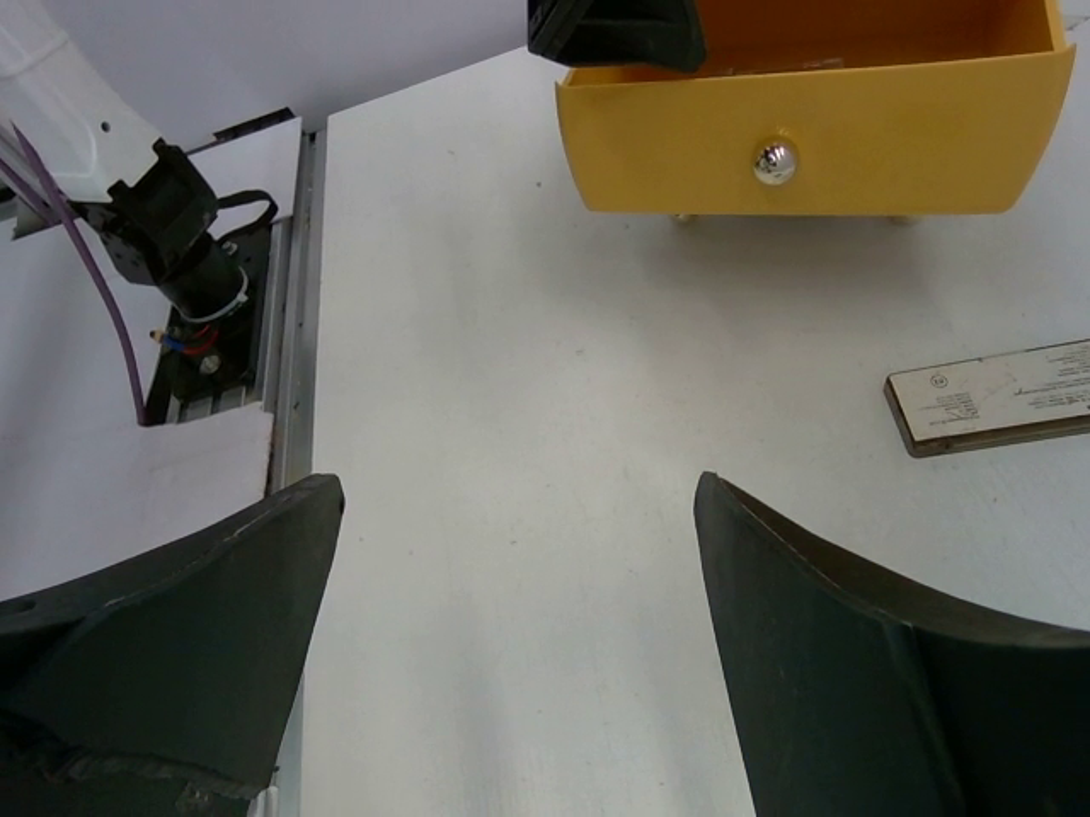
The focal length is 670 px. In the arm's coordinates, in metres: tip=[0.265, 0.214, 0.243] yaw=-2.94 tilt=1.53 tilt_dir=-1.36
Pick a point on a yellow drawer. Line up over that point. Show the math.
Yellow drawer: at (917, 111)
Going straight down, the gripper lands at: (631, 722)
Error right in the picture ≈ 0.160 m
Error up in the picture ≈ 0.205 m
Picture right, in the arm's axes = (cos(yaw), sin(yaw)) = (cos(-2.94), sin(-2.94)) = (-0.980, -0.200)
Picture up, in the arm's axes = (-sin(yaw), cos(yaw)) = (0.200, -0.980)
Move = error right × picture right + error up × picture up = 0.160 × (-0.980, -0.200) + 0.205 × (0.200, -0.980) = (-0.116, -0.233) m
Target = tip + move = (0.265, 0.214) + (-0.116, -0.233) = (0.149, -0.019) m
Distance to move = √((-0.116)² + (-0.233)²) = 0.260 m
Lined up already (within 0.02 m)? 0.260 ≥ 0.02, so no
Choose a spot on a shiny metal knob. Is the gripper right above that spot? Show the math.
Shiny metal knob: at (777, 162)
Going straight down, the gripper lands at: (631, 722)
Error right in the picture ≈ 0.104 m
Error up in the picture ≈ 0.213 m
Picture right, in the arm's axes = (cos(yaw), sin(yaw)) = (cos(-2.94), sin(-2.94)) = (-0.980, -0.200)
Picture up, in the arm's axes = (-sin(yaw), cos(yaw)) = (0.200, -0.980)
Move = error right × picture right + error up × picture up = 0.104 × (-0.980, -0.200) + 0.213 × (0.200, -0.980) = (-0.059, -0.230) m
Target = tip + move = (0.265, 0.214) + (-0.059, -0.230) = (0.206, -0.016) m
Distance to move = √((-0.059)² + (-0.230)²) = 0.237 m
Lined up (within 0.02 m)? 0.237 ≥ 0.02, so no
